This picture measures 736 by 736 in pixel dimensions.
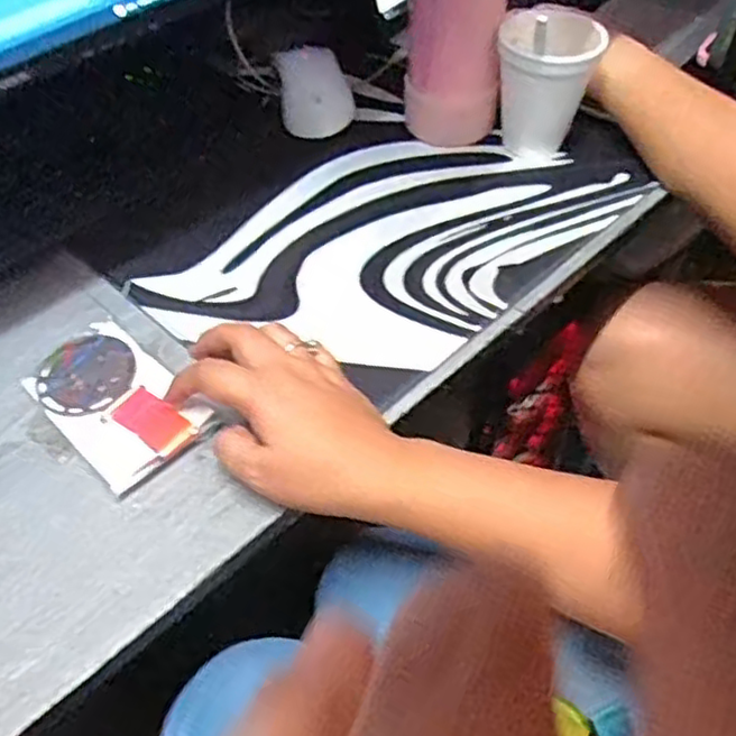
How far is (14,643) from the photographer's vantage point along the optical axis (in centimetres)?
36.5

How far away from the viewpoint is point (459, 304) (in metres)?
0.508

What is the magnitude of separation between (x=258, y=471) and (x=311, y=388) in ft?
0.171

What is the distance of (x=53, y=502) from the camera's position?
1.370ft

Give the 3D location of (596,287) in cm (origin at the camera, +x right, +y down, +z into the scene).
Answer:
(22.9, -8.1, 76.7)

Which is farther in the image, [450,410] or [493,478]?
[450,410]

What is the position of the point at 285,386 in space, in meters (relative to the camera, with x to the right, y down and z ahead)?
(-0.044, 0.010, 0.399)

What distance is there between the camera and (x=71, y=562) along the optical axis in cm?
39.3

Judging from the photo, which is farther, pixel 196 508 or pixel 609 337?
pixel 609 337

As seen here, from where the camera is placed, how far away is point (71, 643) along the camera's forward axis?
0.364 metres

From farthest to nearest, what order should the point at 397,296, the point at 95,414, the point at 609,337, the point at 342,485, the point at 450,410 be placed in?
the point at 450,410, the point at 609,337, the point at 397,296, the point at 95,414, the point at 342,485

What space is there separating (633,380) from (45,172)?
52.1 cm

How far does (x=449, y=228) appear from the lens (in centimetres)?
56.8

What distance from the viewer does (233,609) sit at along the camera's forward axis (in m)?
0.574

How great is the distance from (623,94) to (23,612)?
0.530 meters

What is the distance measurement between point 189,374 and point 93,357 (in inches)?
4.09

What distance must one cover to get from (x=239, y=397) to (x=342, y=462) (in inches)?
2.59

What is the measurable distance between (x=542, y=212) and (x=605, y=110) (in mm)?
120

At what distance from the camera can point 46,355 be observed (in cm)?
48.6

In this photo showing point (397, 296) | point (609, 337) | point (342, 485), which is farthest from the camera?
point (609, 337)

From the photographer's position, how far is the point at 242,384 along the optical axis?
400 mm

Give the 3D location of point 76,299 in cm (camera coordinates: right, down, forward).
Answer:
(-20.7, -4.9, 53.1)
